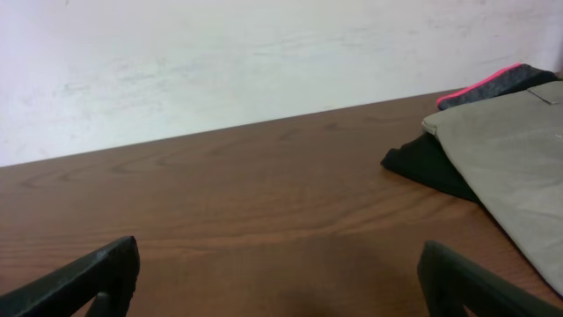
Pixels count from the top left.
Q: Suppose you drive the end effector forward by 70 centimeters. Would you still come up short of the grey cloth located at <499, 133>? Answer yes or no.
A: no
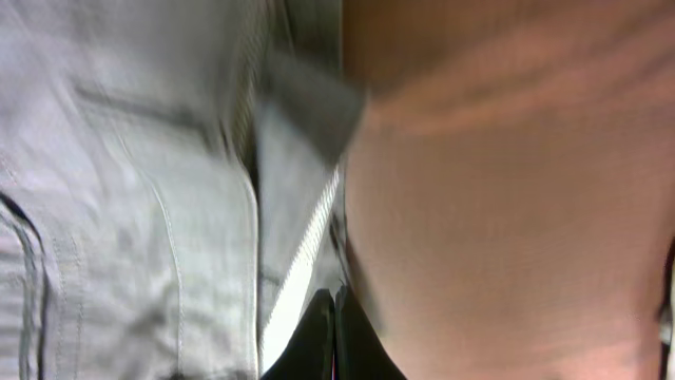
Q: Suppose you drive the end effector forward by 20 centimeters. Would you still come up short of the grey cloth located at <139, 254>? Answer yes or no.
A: no
